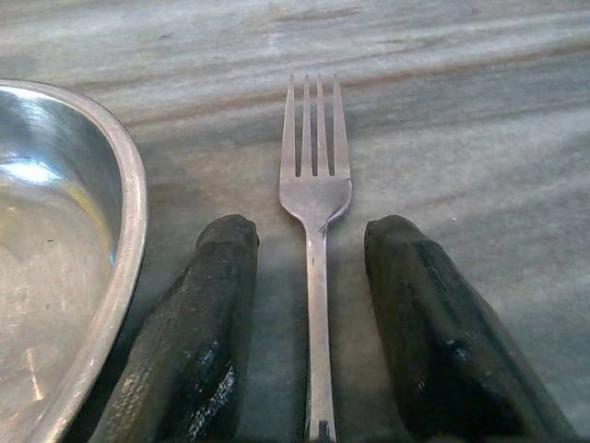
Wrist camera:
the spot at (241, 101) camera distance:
0.158 metres
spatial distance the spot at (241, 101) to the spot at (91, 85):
0.078 metres
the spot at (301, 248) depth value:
0.108 metres
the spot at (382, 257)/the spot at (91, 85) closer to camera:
The spot at (382, 257)
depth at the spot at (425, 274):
0.072 metres
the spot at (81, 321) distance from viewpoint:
0.099 metres
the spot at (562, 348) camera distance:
0.085 metres
